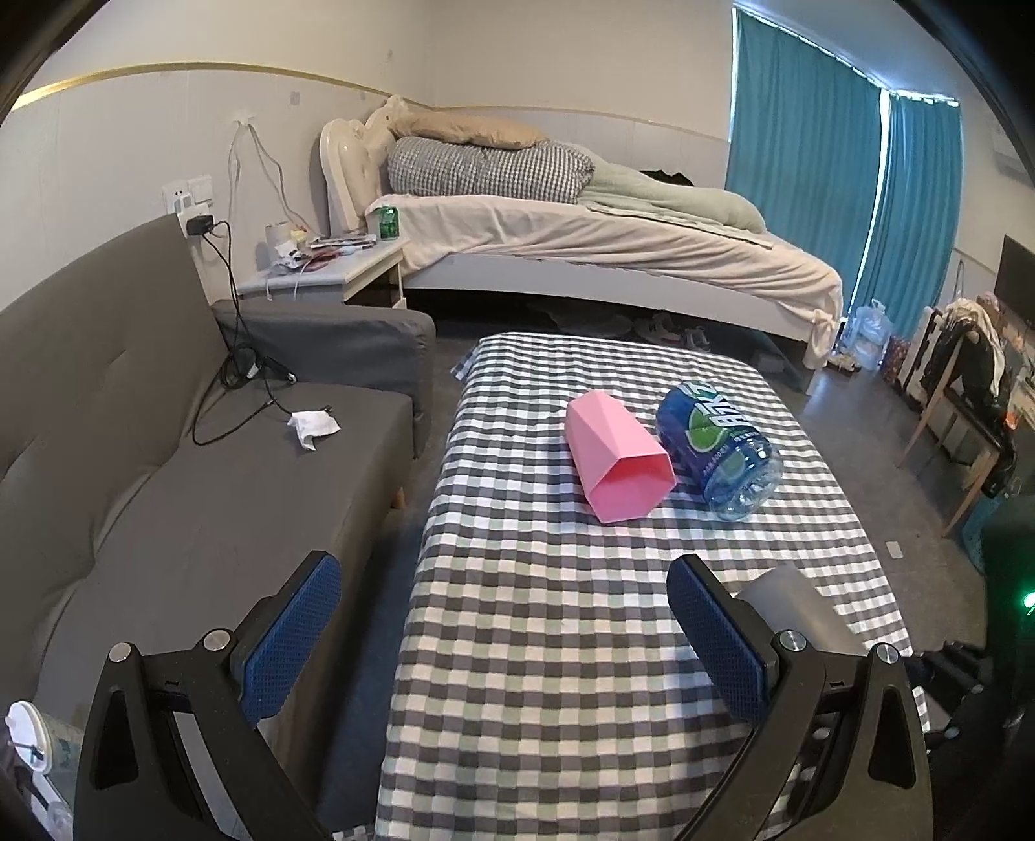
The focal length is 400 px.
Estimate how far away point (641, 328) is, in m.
1.732
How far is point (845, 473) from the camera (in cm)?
105.3
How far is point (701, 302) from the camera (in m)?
1.314
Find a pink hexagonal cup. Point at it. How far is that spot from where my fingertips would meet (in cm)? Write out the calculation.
Where the fingertips would meet: at (502, 546), depth ≈ 13.1 cm
Pink hexagonal cup: at (623, 465), depth ≈ 24.8 cm
Ahead = object depth − fingertip depth = 24.8 − 13.1 = 11.7 cm
Right of the fingertips ≈ 7.8 cm
Down from the fingertips ≈ -2.0 cm
Total distance = √(ahead² + right² + down²) = √(11.7² + 7.8² + (-2.0)²) = 14.2 cm
